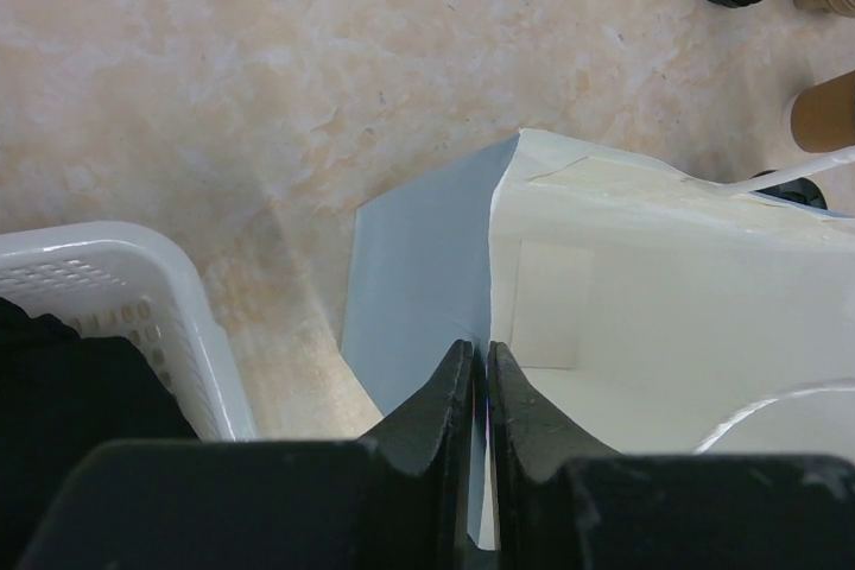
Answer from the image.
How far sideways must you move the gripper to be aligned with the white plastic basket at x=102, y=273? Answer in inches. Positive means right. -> -8.1
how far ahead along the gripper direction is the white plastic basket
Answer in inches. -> 4.0
